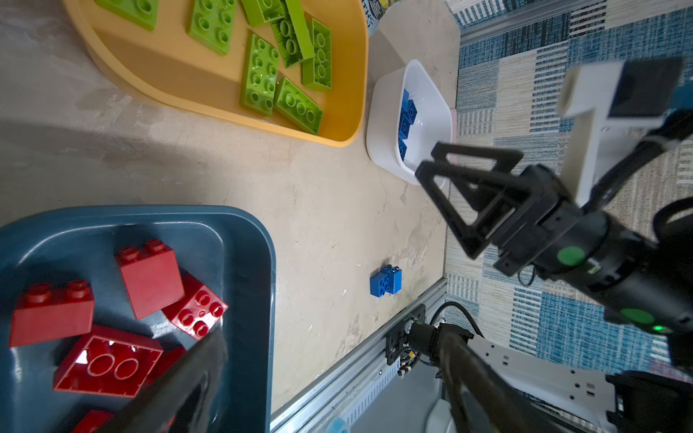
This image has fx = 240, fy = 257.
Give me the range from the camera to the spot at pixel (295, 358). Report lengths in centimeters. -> The spot at pixel (295, 358) sits about 31.6 cm away.
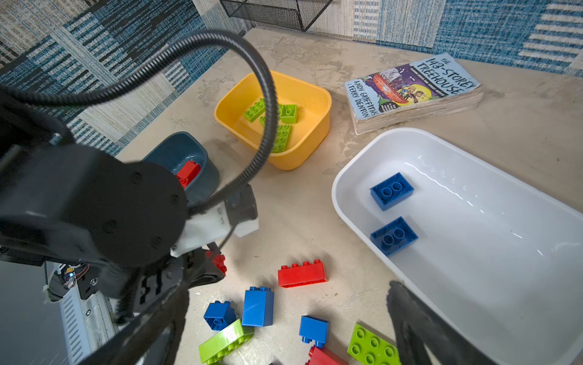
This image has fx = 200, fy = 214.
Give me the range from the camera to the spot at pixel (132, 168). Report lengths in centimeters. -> The spot at pixel (132, 168) sits about 12.2 cm away.
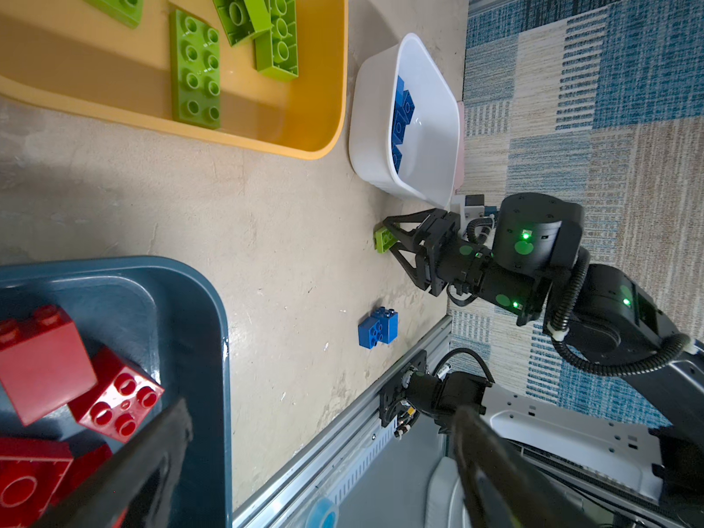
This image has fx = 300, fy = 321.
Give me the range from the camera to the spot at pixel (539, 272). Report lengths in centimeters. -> The spot at pixel (539, 272) sits about 31.0 cm away.
